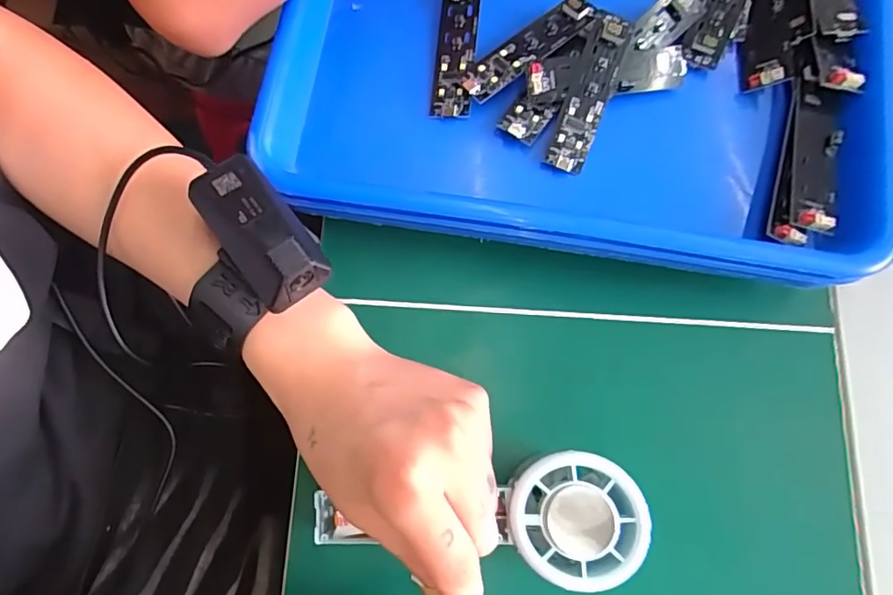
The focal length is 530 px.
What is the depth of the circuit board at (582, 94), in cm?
30.0
